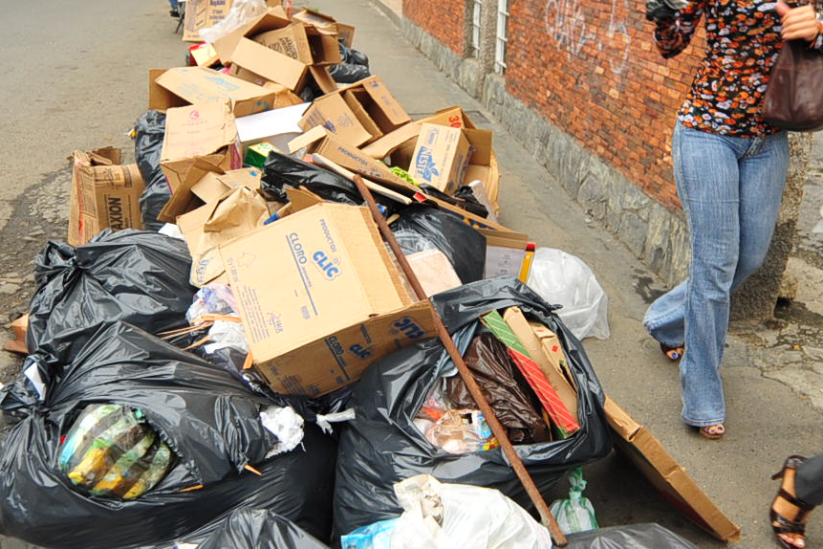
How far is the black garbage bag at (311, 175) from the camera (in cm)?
337.9
